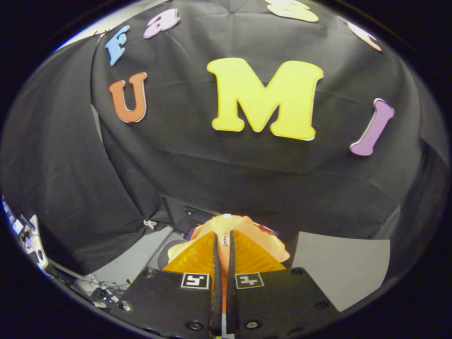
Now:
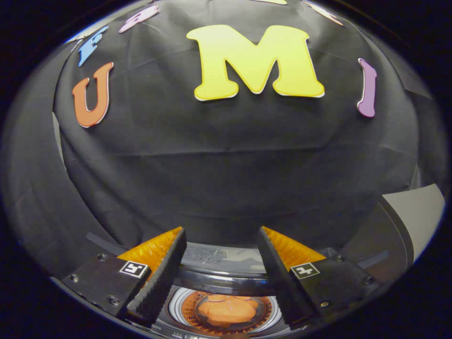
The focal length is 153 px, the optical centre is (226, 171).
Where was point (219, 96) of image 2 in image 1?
[229, 129]
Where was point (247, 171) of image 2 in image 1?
[245, 178]
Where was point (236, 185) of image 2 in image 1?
[235, 185]
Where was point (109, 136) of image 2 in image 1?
[146, 132]
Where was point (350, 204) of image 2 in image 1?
[323, 218]
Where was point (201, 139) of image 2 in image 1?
[216, 152]
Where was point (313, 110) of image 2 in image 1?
[301, 148]
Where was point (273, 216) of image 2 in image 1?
[259, 210]
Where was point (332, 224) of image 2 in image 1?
[305, 228]
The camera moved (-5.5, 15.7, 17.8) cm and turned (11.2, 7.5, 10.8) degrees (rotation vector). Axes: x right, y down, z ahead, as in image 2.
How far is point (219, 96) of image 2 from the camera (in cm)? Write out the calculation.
Same point in image 1: (229, 129)
Lens distortion: too large to triangulate
Estimated depth: about 35.9 cm
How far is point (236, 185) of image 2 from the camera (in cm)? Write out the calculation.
Same point in image 1: (235, 185)
Lens distortion: small
Without the rotation = (235, 185) rotated by (-11.2, -7.5, -10.8) degrees = (220, 216)
Parallax in y = 216 - 185 = 31 px
Pixels from centre = 216 - 171 = 45 px
Depth = (focal length * move down - pixels from centre * move ahead) / parallax = (153 * 15.7 - 45 * 17.8) / 31 = (2402.1 - 801) / 31 = 1601.1 / 31 = 51.6 cm
